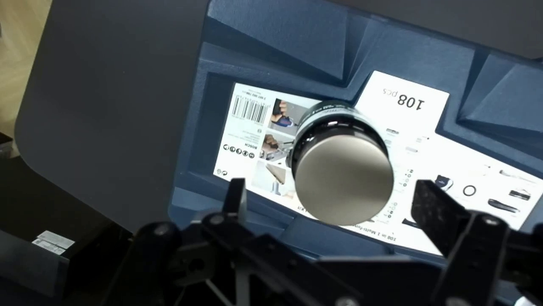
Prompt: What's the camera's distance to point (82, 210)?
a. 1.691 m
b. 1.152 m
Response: b.

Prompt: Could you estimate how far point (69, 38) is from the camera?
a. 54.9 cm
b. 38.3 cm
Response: b.

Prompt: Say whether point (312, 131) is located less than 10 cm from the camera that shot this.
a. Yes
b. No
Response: b.

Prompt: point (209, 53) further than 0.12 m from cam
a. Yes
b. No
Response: a.

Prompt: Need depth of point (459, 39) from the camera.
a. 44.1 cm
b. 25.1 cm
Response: b.

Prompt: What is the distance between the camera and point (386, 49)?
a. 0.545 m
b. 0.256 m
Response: b.

